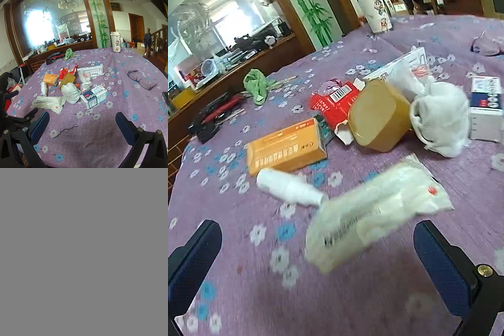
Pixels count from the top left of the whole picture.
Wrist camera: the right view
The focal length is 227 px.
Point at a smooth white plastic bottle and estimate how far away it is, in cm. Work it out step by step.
Location: (287, 185)
Opposite edges: (288, 203), (296, 175)
Apparent size = √((296 - 288)² + (203 - 175)²) = 29 px
Physical size ≈ 3.0 cm
Depth = focal length · physical size / apparent size = 227 · 3.0 / 29 = 23.5 cm
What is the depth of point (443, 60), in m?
0.325
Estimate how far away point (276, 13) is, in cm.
88.8
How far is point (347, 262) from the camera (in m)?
0.166
